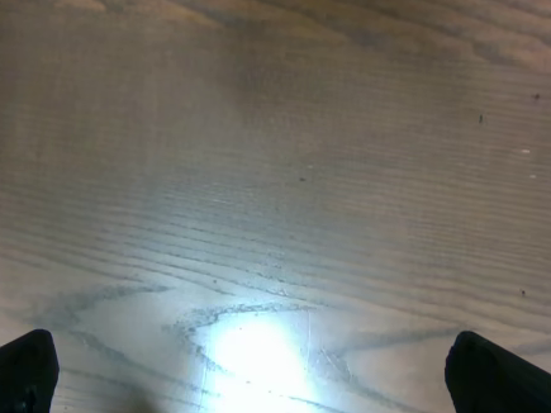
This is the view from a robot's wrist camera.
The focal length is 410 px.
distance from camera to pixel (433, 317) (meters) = 0.304
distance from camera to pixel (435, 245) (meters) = 0.296
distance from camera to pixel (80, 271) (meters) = 0.289
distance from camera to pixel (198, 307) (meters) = 0.296
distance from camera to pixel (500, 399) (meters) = 0.077
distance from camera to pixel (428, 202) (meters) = 0.291
